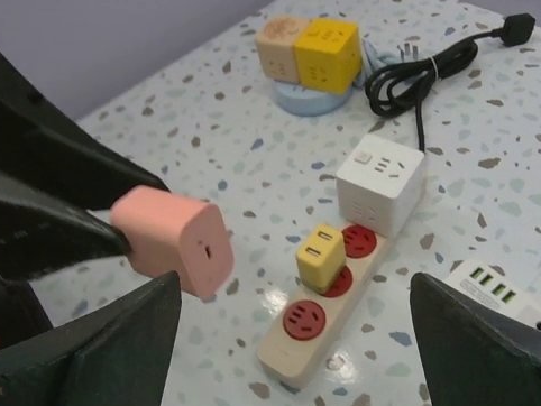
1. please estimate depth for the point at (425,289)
About 129 mm
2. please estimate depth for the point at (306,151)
About 531 mm
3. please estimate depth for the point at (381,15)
About 684 mm
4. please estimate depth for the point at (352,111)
About 559 mm
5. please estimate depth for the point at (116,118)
About 655 mm
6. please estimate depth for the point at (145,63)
About 741 mm
